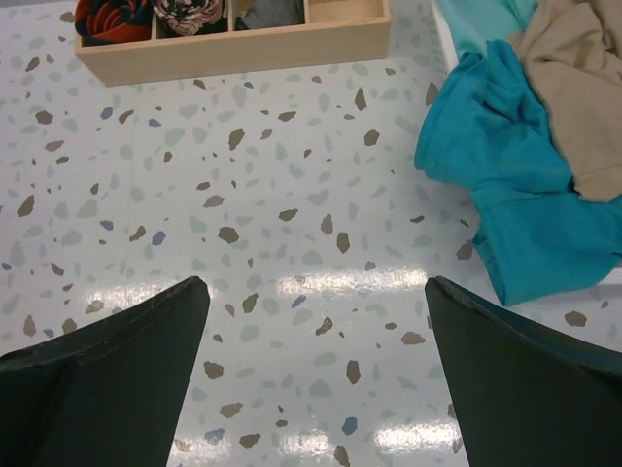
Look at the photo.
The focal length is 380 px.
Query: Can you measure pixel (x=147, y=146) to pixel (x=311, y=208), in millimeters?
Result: Around 188mm, point to point.
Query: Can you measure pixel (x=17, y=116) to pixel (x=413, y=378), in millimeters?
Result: Around 497mm, point to point.
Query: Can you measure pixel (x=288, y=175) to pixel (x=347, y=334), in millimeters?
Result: Around 165mm, point to point.
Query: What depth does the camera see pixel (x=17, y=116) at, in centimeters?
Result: The depth is 41.7cm.
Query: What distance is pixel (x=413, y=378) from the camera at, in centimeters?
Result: 33.9cm, roughly.
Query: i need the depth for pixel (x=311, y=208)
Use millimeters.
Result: Close to 377mm.
